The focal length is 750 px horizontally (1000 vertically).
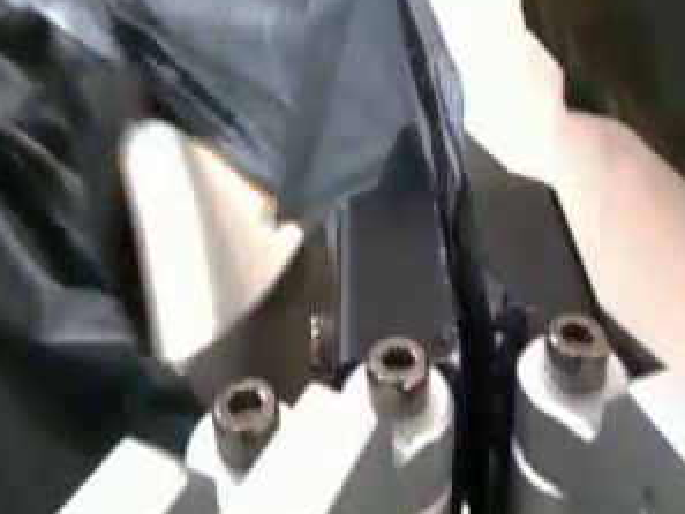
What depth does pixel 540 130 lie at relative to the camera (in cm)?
58.5

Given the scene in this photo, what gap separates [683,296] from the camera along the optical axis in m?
0.523

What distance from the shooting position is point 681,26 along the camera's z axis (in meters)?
0.378

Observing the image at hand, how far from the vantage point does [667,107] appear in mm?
401

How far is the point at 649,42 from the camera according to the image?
1.303ft
